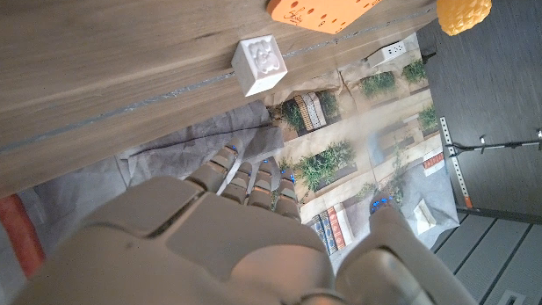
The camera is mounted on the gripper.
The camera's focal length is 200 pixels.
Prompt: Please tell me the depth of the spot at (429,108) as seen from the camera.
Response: Approximately 35.8in.

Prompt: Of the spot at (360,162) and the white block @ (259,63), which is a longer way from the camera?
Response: The spot at (360,162).

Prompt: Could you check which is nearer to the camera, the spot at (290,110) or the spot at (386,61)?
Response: The spot at (290,110).

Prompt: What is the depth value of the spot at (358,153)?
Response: Approximately 29.1in.

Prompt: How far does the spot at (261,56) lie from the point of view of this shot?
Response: Approximately 10.3in.

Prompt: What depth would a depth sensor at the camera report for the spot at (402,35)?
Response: Approximately 27.4in.

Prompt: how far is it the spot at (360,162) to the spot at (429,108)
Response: Approximately 19.6in.

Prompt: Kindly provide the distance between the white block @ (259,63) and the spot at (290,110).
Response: Approximately 15.8in.

